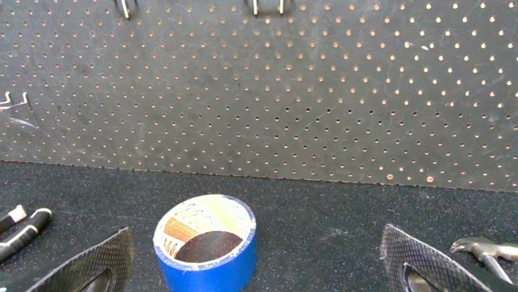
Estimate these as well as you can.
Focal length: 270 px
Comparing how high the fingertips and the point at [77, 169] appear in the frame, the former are lower.
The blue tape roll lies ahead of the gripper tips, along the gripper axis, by 0.07m.
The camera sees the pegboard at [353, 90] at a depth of 0.31m.
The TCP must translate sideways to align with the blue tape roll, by 0.03m to the left.
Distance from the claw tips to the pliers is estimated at 0.36m.
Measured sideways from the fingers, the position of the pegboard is 0.11m to the right.
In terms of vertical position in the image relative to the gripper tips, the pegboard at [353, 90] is further up.
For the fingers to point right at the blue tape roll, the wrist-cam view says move down.
